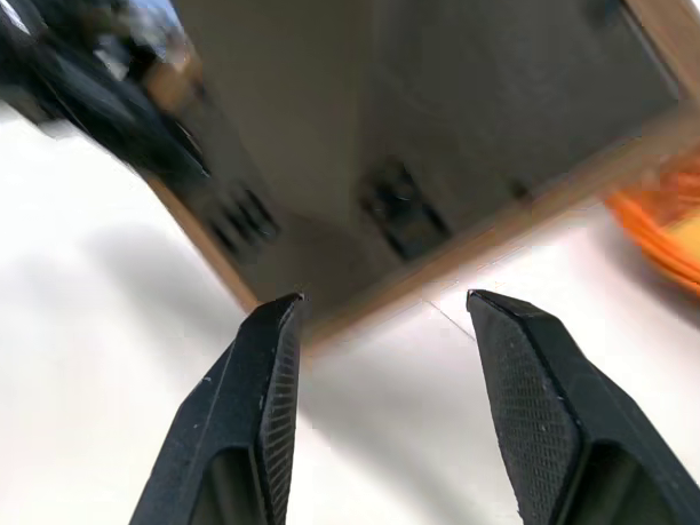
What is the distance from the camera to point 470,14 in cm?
11.1

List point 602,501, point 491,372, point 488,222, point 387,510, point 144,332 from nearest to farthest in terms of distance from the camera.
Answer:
point 602,501 < point 491,372 < point 488,222 < point 387,510 < point 144,332

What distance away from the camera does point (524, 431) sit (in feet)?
0.238

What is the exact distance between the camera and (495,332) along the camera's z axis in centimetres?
8.6

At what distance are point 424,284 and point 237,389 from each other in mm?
91

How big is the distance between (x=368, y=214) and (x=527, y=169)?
4.9 cm

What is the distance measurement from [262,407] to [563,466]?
42mm

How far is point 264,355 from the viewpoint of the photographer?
0.230 ft

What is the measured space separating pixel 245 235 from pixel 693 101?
0.465 ft

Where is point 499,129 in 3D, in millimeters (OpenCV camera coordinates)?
(39, -35, 118)

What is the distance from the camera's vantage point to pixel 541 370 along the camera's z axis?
2.65 inches

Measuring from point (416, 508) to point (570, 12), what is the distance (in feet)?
0.616

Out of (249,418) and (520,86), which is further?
(520,86)

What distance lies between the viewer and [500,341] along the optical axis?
84 mm

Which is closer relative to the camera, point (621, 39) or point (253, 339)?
point (253, 339)

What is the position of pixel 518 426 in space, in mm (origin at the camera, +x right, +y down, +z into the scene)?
(28, 27, 75)

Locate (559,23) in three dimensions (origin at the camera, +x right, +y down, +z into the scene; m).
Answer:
(0.049, -0.056, 0.105)

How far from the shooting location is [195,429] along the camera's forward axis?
60 millimetres

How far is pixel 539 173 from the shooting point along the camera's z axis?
118 millimetres

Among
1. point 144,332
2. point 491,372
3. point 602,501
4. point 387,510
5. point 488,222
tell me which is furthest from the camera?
point 144,332

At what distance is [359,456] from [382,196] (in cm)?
12.8

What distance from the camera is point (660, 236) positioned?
0.930 feet

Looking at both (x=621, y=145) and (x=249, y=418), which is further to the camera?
(x=621, y=145)
